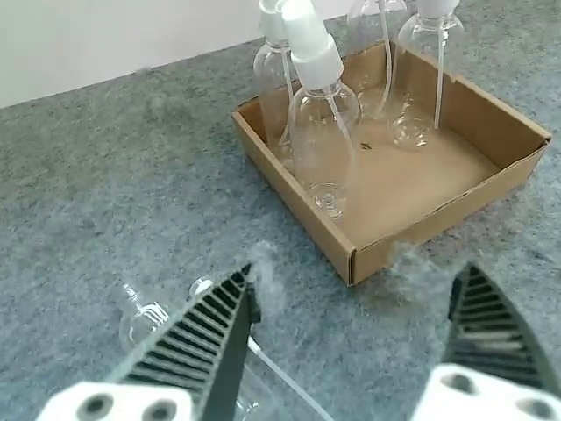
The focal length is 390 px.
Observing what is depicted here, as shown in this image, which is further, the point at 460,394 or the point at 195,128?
the point at 195,128

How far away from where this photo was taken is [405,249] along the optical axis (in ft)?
0.811

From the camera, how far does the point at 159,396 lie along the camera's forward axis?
7.5 cm

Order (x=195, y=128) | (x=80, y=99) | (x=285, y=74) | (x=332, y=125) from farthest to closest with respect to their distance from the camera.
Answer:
(x=80, y=99) > (x=195, y=128) > (x=285, y=74) > (x=332, y=125)

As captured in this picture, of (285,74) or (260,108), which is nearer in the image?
(285,74)

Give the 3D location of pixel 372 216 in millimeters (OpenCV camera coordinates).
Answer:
(64, 4, 274)

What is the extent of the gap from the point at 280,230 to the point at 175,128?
0.152 meters

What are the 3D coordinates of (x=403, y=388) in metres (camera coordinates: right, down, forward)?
(0.065, 0.094, 0.211)

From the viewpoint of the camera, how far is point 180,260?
276mm

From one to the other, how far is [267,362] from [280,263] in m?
0.064

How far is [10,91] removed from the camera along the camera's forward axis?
16.02 inches

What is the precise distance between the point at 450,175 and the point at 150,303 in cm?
22.6

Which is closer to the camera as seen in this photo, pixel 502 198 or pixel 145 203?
pixel 502 198

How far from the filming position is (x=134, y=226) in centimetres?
29.8

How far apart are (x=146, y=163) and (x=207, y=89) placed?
0.334ft

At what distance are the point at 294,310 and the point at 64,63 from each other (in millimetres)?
346

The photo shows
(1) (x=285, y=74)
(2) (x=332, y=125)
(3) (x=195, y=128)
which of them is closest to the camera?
(2) (x=332, y=125)

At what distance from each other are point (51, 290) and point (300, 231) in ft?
0.580

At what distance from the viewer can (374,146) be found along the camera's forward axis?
0.313 metres

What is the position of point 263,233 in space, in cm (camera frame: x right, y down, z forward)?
(-1.2, 1.7, 28.0)

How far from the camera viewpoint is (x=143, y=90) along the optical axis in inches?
15.78

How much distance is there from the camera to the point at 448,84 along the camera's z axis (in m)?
0.278

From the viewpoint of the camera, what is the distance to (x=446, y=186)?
28.1 cm
